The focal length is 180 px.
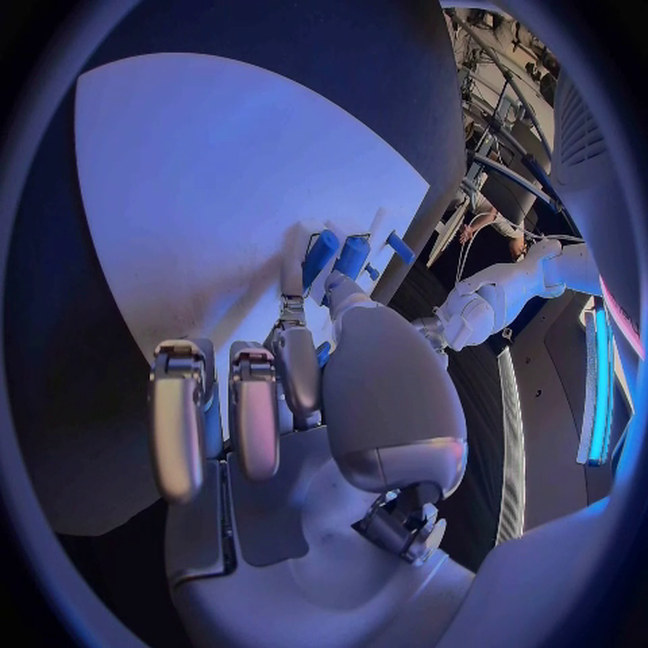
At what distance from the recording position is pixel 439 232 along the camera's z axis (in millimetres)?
1333

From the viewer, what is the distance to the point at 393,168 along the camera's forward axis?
0.154m

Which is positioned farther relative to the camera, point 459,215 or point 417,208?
point 459,215

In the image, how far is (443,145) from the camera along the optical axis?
20.3 cm

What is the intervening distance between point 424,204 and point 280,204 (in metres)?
0.335

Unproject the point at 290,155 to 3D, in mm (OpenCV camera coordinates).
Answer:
(-16, -72, 83)

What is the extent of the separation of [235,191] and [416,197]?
28.2 cm

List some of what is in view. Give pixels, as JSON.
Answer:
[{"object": "long blue block", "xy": [321, 258]}]

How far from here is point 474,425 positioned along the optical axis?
45.12 inches

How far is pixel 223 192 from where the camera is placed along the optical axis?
0.232 feet

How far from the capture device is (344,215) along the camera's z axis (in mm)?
148

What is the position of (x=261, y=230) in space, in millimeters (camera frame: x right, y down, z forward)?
(-35, -44, 101)

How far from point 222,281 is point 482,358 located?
2.688m

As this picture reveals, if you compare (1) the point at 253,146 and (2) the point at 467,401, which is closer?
(1) the point at 253,146

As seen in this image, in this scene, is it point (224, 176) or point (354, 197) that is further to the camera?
point (354, 197)

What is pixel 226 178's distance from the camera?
2.67 inches

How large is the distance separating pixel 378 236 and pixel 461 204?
1.647 metres

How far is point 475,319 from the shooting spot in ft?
0.899
